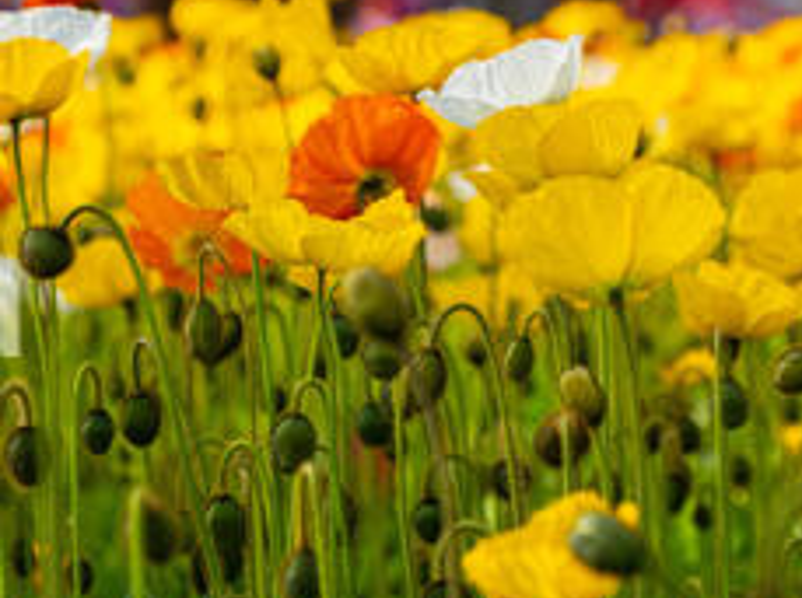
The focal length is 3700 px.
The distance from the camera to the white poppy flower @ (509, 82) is 5 feet.
